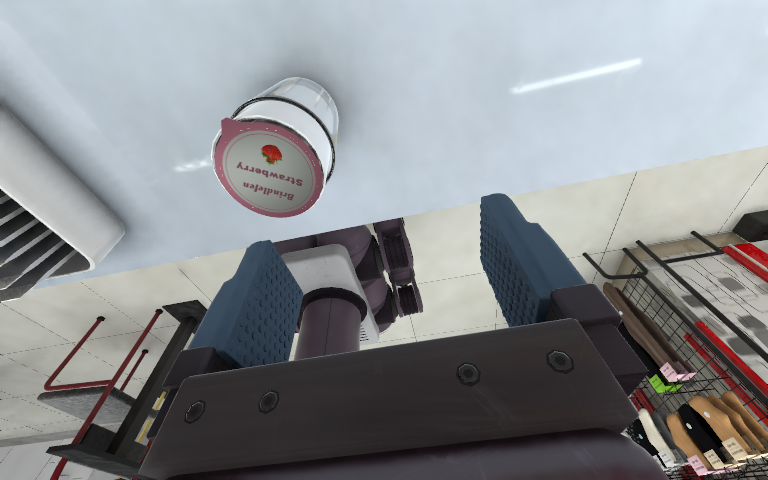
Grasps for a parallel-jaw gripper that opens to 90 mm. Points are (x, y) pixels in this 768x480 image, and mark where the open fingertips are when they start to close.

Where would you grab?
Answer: [[218, 113], [333, 184]]

